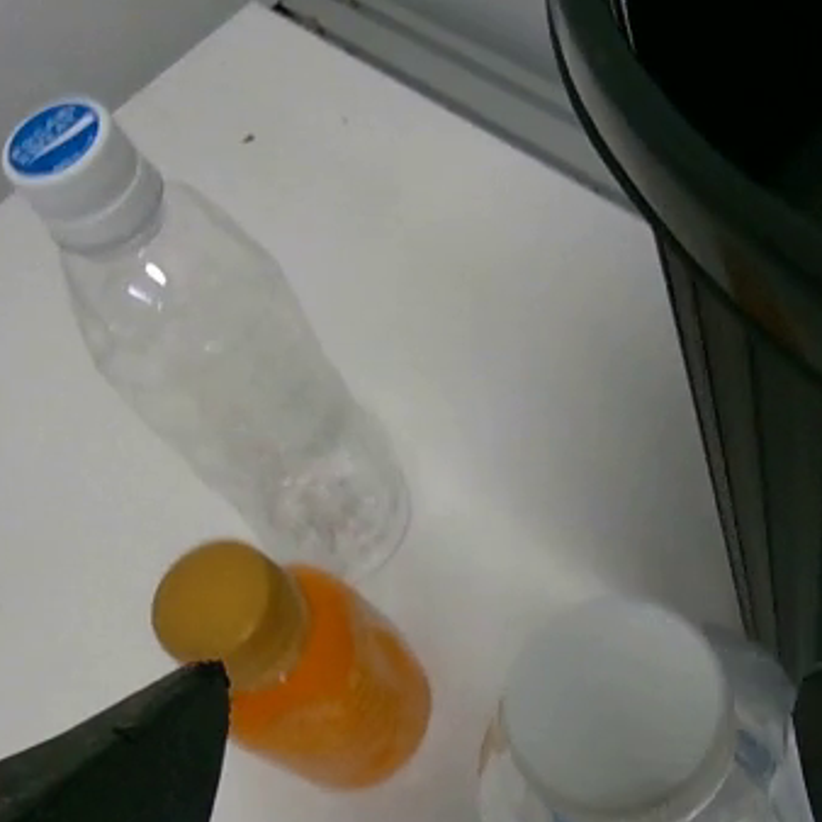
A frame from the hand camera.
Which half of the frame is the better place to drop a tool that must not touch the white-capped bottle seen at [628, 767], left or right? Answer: left
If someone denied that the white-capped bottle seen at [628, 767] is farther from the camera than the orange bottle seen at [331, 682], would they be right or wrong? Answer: right
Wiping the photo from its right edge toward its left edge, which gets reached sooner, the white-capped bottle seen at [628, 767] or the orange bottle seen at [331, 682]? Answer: the white-capped bottle
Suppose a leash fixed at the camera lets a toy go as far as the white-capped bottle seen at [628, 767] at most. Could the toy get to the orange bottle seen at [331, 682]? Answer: no
